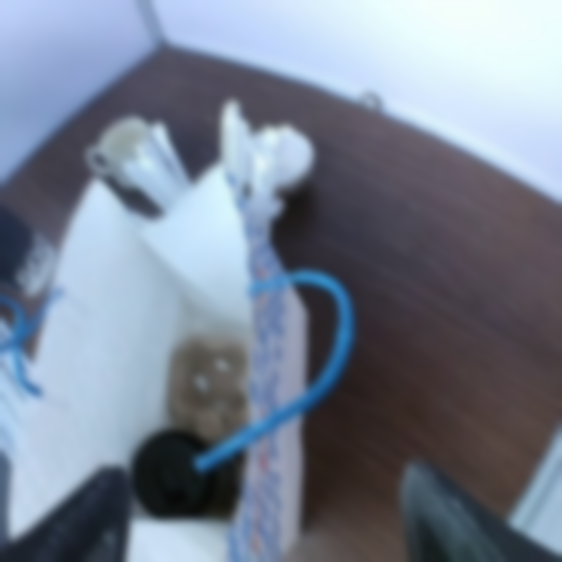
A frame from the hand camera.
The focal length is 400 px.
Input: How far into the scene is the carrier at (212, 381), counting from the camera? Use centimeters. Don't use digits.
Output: forty-eight centimetres
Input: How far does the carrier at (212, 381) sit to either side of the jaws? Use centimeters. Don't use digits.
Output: six centimetres to the left
